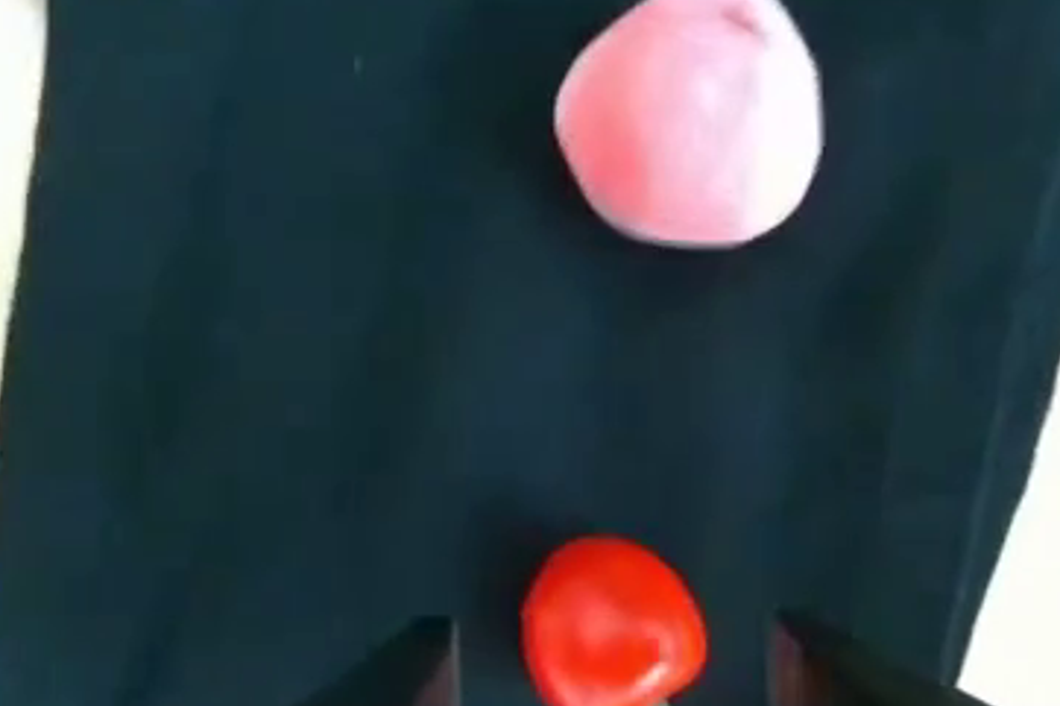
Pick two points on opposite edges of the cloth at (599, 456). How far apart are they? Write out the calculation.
Physical size: about 15.1 cm
Edges: (7, 377), (1009, 512)
Apparent size = sqrt((1009 - 7)^2 + (512 - 377)^2) = 1011 px
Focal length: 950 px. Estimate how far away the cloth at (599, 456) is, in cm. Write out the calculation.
Depth = focal length * physical size / apparent size = 950 * 15.1 / 1011 = 14.2 cm
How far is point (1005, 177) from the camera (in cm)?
13.1
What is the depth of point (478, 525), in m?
0.132
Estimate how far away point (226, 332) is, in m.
0.137
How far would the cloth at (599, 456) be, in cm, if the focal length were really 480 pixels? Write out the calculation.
Depth = focal length * physical size / apparent size = 480 * 15.1 / 1011 = 7.2 cm
